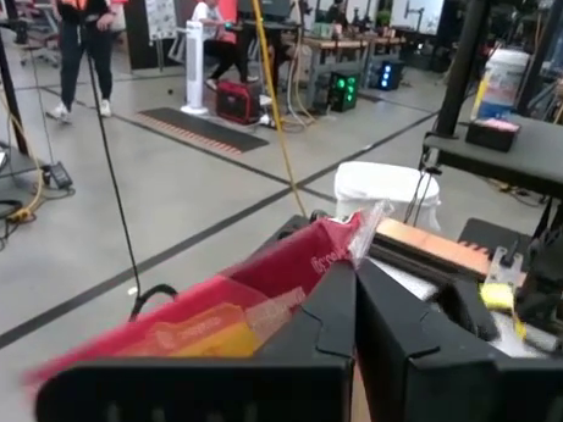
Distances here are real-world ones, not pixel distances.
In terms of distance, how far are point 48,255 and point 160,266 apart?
574 mm

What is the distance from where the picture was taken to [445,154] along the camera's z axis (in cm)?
95.4

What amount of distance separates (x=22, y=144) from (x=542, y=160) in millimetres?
3151

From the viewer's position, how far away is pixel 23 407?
4.468 feet

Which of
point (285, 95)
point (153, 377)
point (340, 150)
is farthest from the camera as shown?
point (285, 95)

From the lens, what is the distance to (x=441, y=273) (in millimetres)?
681

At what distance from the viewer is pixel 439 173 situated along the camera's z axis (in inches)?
41.74

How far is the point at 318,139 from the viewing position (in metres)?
4.06

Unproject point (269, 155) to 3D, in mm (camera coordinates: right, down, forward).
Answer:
(-100, -495, 3559)

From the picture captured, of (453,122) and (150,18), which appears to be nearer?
(453,122)

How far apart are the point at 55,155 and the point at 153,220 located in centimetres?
129.7

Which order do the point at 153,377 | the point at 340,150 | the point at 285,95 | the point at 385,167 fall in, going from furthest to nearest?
the point at 285,95 → the point at 340,150 → the point at 385,167 → the point at 153,377

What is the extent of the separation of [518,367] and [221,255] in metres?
2.20

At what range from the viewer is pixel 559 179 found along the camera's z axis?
2.671ft

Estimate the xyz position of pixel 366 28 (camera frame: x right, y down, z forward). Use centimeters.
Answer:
(112.9, -239.9, 511.8)

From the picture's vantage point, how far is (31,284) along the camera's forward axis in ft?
6.24

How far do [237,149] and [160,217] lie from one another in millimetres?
1309

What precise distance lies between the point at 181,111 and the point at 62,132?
123.5 centimetres

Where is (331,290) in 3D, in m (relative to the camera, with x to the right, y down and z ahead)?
(0.011, 0.017, 0.083)

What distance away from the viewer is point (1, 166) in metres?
2.68

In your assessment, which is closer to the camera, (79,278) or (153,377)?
(153,377)

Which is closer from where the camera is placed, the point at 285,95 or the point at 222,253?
the point at 222,253

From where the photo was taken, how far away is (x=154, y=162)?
3.23 meters
